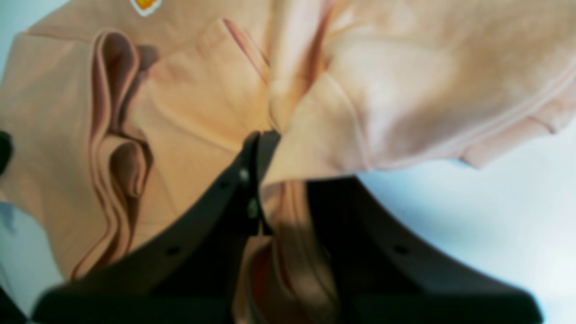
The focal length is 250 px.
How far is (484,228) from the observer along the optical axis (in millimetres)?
102

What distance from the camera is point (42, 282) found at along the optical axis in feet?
0.743

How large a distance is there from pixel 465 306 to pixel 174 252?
5.9 centimetres

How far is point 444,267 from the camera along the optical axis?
0.053 metres

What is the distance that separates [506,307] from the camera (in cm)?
3.9

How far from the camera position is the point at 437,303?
4.0 cm

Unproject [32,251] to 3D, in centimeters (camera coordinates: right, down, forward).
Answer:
(-24.2, 8.5, 22.9)

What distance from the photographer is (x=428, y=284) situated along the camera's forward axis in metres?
0.048

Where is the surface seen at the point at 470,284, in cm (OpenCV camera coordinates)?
(3.6, 2.4, 4.8)

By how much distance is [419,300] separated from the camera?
0.131 ft

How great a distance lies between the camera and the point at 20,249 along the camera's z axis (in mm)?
236

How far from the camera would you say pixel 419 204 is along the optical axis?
0.363ft

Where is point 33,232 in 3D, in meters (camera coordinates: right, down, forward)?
(-0.236, 0.065, 0.224)
